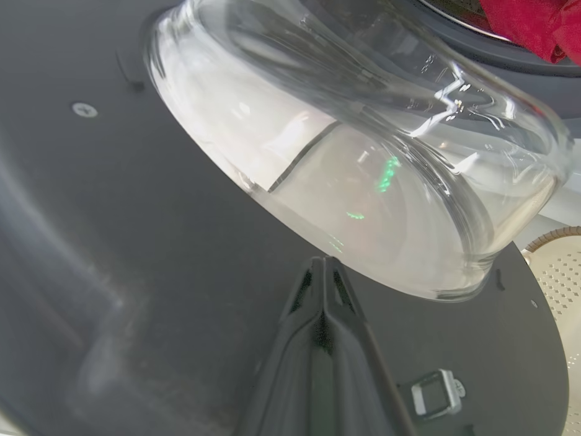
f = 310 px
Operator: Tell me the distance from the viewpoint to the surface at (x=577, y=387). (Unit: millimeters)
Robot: 372 millimeters from the camera.
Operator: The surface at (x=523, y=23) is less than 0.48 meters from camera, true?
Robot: yes
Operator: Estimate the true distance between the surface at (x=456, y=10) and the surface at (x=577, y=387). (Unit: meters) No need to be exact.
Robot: 0.51 meters
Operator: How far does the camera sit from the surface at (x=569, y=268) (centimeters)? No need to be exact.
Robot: Approximately 39 centimeters.
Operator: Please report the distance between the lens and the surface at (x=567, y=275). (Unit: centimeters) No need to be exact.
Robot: I'd estimate 40 centimeters.
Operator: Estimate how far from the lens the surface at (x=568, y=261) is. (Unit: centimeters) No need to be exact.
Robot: It's about 38 centimeters away.
